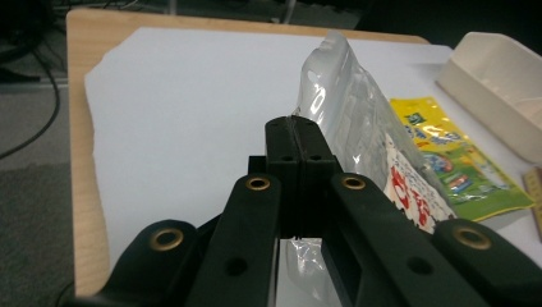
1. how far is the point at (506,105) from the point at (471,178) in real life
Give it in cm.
19.3
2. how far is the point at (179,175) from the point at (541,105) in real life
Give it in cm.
57.7
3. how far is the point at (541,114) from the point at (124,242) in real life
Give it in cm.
64.9
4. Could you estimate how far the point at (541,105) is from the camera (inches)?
17.9
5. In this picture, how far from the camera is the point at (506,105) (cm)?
41.7
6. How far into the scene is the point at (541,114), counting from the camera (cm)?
47.5
